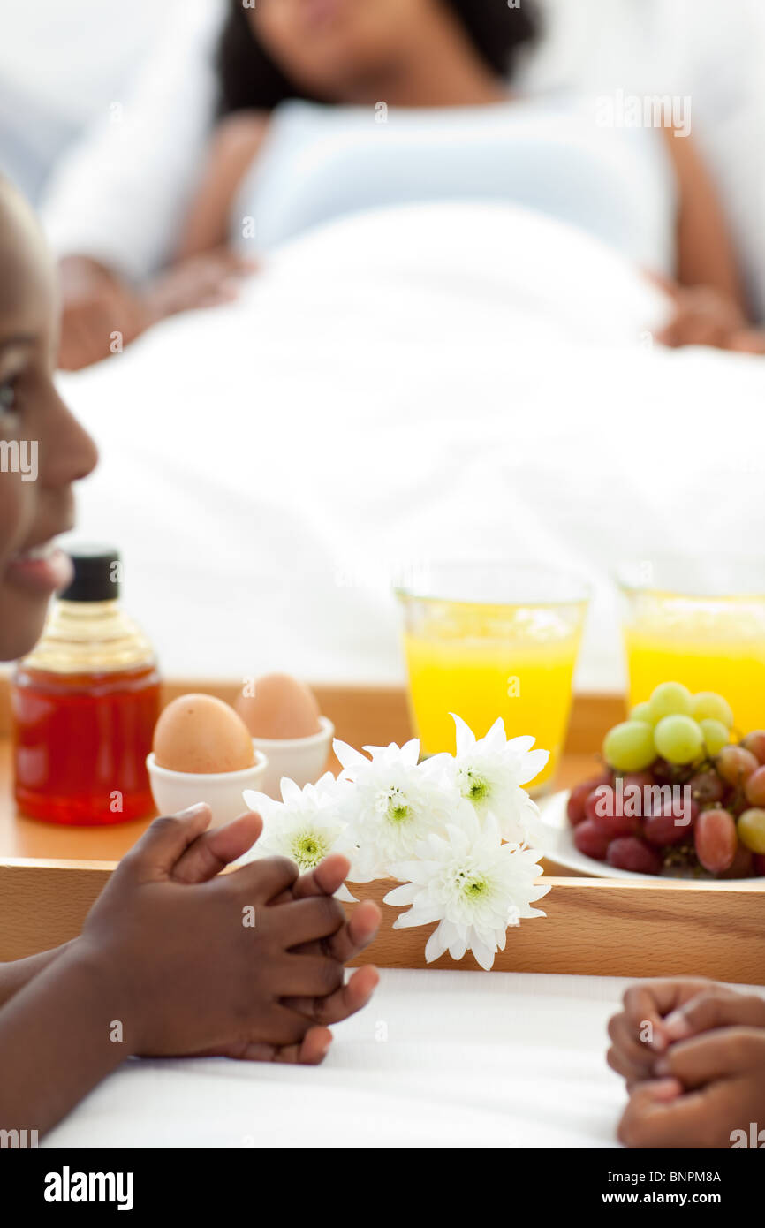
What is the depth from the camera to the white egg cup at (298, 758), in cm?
85.0
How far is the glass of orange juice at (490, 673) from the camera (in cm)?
90.9
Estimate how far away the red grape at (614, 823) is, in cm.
74.5
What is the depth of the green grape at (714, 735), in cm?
75.3
